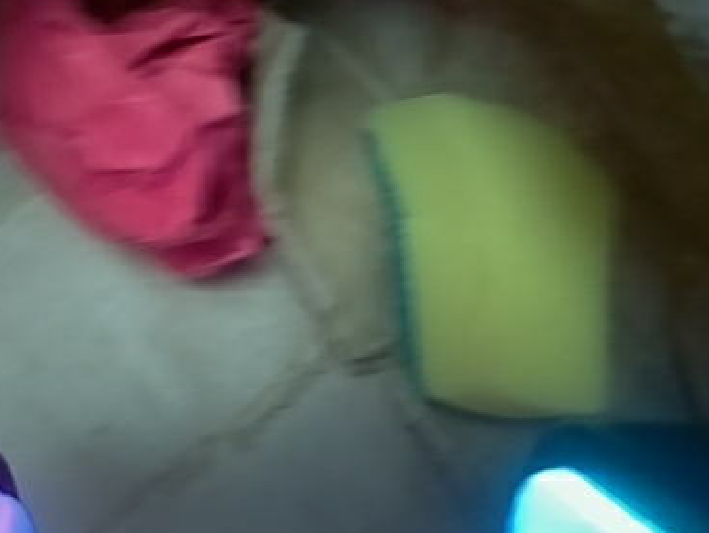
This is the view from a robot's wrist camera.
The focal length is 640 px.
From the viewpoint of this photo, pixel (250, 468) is 0.124 m away.
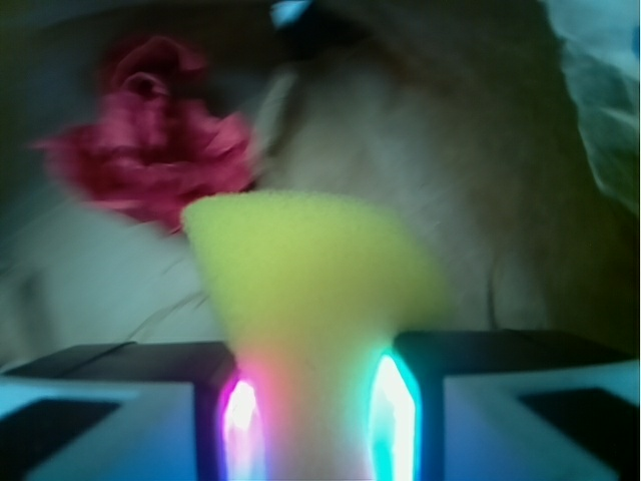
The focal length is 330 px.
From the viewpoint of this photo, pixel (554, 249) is 0.134 m away.
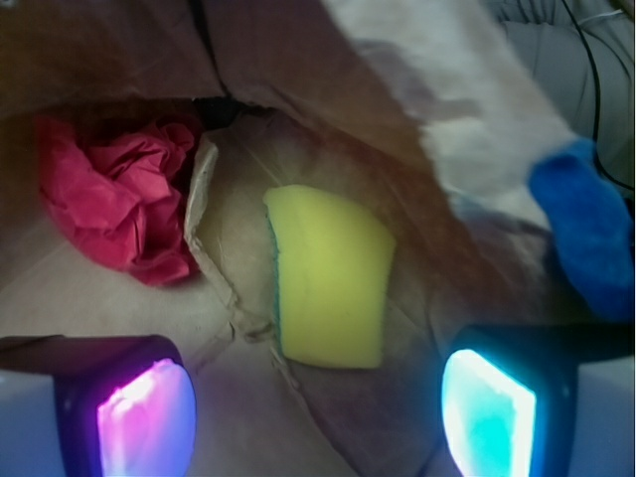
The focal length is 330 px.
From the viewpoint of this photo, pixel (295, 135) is 0.131 m away.
